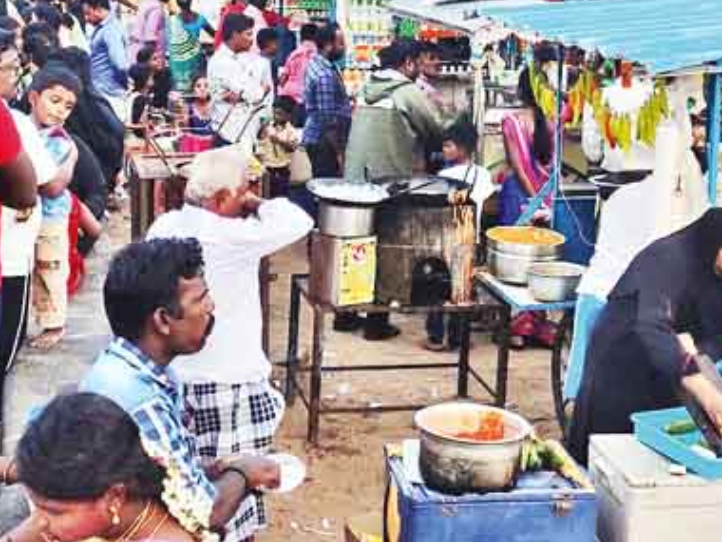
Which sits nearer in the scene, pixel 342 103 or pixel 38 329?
pixel 38 329

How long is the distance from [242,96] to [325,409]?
3544 millimetres

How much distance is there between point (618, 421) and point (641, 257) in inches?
25.2

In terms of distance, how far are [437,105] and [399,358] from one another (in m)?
1.66

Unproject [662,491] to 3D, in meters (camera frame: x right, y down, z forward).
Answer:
(1.00, 0.73, 4.74)

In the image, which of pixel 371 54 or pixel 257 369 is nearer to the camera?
pixel 257 369

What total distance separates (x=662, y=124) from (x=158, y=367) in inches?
131

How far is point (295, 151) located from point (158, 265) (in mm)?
6530

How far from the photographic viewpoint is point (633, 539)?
4.76 meters

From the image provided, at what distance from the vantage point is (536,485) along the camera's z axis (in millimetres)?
4772

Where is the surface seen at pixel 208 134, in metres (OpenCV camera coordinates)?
(-1.05, -0.94, 9.78)

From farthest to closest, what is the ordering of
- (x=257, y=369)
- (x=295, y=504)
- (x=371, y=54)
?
(x=371, y=54)
(x=295, y=504)
(x=257, y=369)

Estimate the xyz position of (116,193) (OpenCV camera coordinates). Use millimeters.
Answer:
(-1985, -636, 11616)

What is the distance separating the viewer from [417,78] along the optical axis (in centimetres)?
917

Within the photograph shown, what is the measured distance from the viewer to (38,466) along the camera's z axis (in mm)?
2837

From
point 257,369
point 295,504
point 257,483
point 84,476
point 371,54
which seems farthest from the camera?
point 371,54

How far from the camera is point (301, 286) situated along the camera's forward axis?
25.0 feet

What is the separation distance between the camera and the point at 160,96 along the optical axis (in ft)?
41.3

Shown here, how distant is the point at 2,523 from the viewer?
517 centimetres

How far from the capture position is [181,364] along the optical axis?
16.5 ft

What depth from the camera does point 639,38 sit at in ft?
21.3

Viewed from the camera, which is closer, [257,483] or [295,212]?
[257,483]

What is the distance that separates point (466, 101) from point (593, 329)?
502 cm
